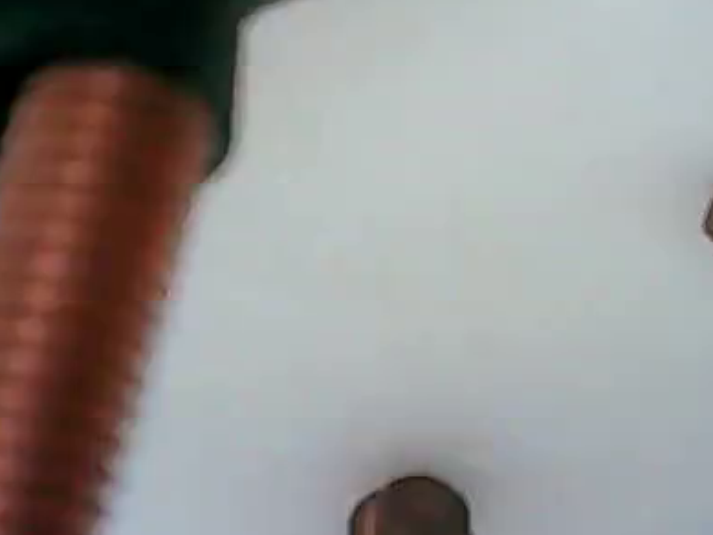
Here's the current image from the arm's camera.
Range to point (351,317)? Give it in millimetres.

The distance between the camera and point (351,317) comes out to 216 mm.

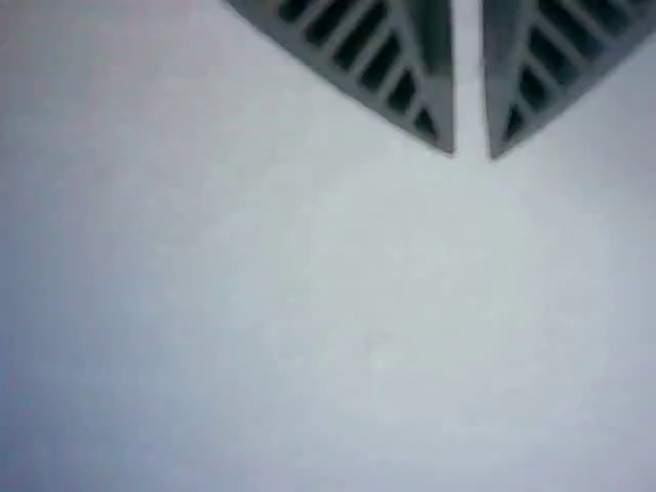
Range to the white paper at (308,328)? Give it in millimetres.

The distance between the camera and the white paper at (308,328) comes out to 169 mm.

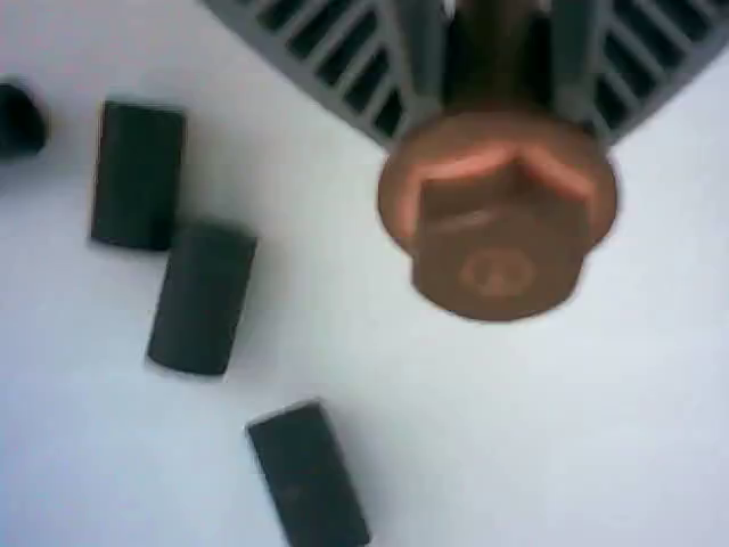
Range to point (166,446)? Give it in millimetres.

The distance between the camera and point (166,446) comes out to 219 mm.

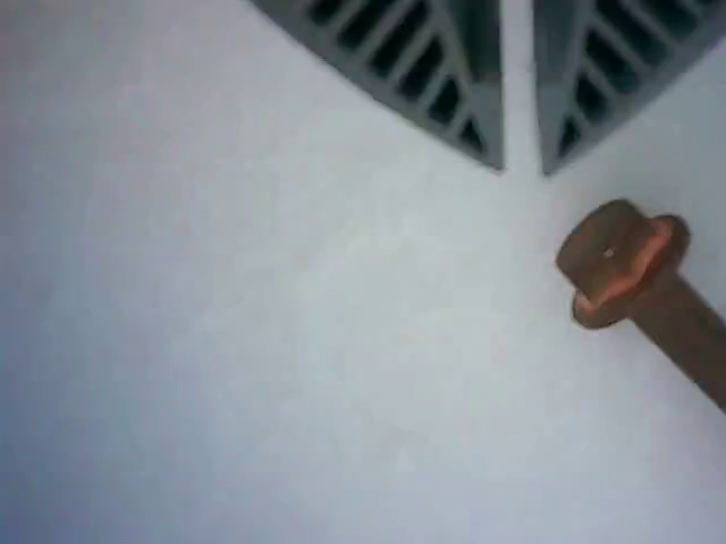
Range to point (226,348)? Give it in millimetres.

The distance between the camera and point (226,348) comes out to 161 mm.

